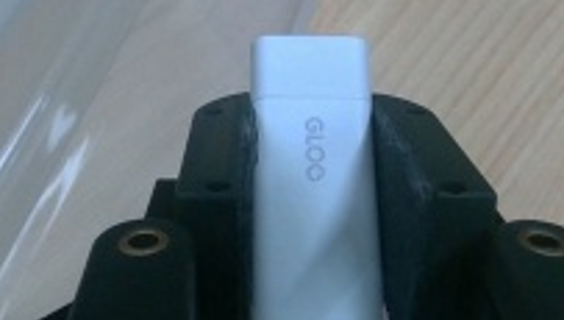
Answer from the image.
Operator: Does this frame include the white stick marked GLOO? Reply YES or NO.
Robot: YES
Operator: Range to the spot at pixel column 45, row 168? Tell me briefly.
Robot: It's 8.2 inches away.
